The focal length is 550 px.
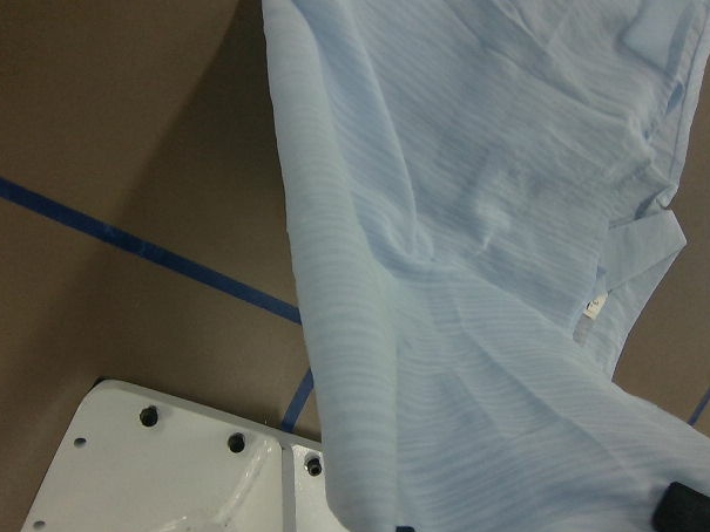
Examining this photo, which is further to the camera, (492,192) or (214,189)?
(492,192)

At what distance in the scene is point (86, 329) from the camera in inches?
12.32

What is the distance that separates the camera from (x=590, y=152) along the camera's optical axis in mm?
400

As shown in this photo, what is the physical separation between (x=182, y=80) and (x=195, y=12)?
0.037m

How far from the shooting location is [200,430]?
33.5 centimetres

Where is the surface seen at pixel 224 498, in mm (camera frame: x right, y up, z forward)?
(-83, -148, 345)

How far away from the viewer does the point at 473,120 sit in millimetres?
354

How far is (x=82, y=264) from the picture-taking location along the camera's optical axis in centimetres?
30.3

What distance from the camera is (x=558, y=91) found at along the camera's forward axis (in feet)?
1.231

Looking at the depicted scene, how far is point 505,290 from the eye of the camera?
1.201 feet

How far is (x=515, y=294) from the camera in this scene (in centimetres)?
37.7

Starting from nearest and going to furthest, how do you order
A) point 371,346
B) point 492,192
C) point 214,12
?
point 371,346, point 214,12, point 492,192

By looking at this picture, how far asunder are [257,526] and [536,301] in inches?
9.56

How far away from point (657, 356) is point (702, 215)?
126 mm

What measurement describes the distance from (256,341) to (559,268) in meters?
0.223

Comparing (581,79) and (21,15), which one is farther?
(581,79)

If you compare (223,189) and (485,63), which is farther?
(485,63)

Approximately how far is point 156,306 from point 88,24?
0.517 feet

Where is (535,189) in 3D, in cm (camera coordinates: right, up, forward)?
(12.6, 5.4, 38.3)

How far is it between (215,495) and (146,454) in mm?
52

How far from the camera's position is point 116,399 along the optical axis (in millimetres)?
316

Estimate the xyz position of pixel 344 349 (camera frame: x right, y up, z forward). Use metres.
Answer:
(-0.003, -0.026, 0.171)

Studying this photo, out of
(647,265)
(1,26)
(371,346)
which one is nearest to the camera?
(371,346)
